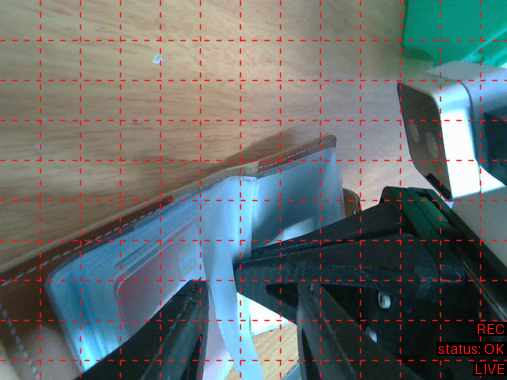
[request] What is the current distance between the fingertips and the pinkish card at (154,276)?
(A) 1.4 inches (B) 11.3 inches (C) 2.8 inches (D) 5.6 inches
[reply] A
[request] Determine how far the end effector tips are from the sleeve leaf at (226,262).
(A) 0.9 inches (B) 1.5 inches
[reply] B
